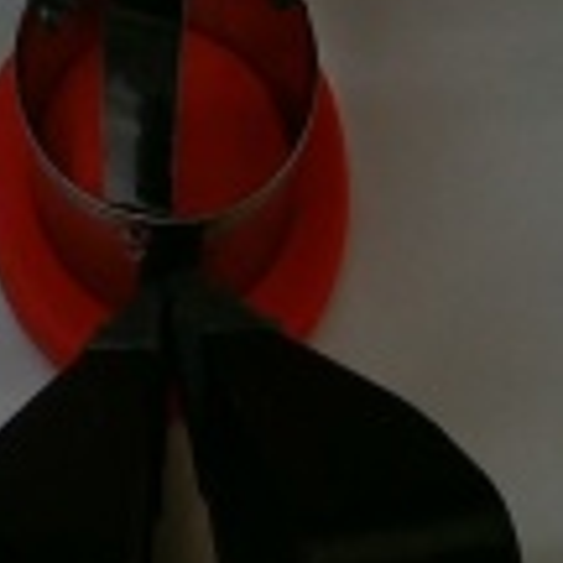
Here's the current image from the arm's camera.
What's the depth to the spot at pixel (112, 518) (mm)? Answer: Approx. 77 millimetres.
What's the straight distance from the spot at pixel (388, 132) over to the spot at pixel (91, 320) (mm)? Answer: Approx. 81 millimetres.
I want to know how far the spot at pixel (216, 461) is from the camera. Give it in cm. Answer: Approx. 12.3 centimetres.
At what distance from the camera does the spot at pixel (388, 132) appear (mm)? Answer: Approx. 190 millimetres.
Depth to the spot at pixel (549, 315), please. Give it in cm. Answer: Approx. 17.8 centimetres.
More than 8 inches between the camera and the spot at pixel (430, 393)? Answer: No.
